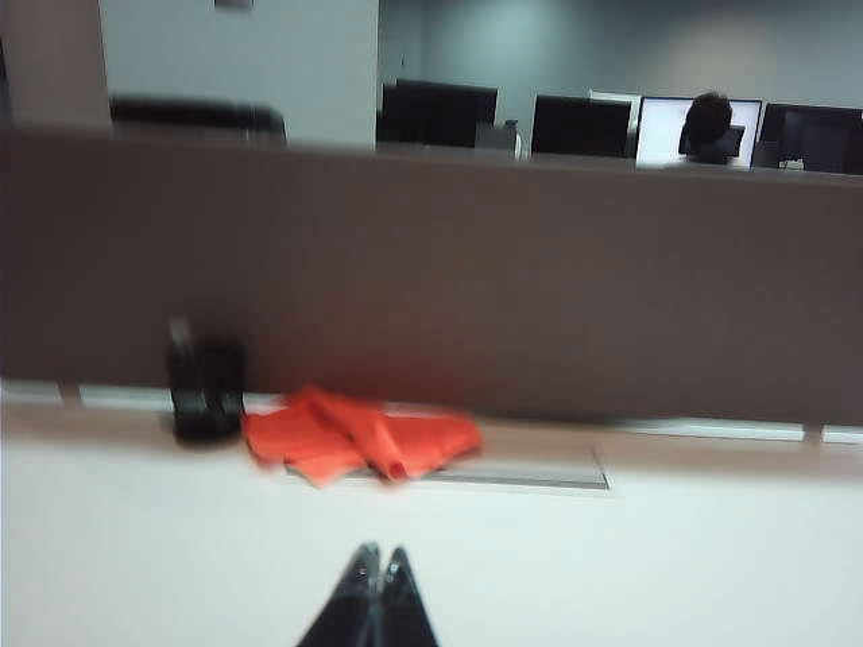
- How far back from the lens is the divider at <538, 283>? (in centimeters) Roughly is fine. Say it as you would aloud.
- seventy-five centimetres
- Measure longest side of the dark cup at <205, 390>. (in centimeters) Roughly is fine. Say it as you would aloud.
- twelve centimetres
- Depth to the orange cloth at <362, 433>, please. (in centimeters) Roughly is fine. Say it as you would aloud.
- seventy-three centimetres
